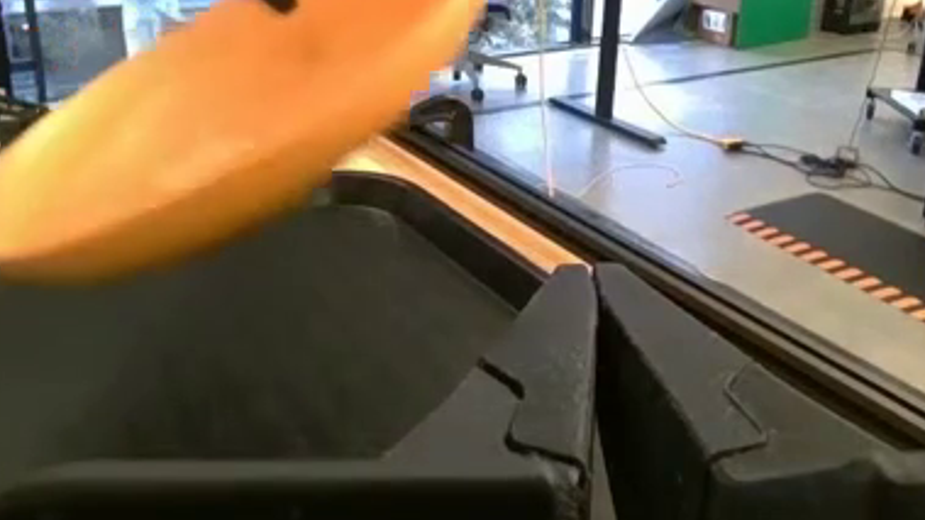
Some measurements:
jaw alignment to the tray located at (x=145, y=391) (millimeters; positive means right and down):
(-194, 182)
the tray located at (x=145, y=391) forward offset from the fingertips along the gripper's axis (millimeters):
221
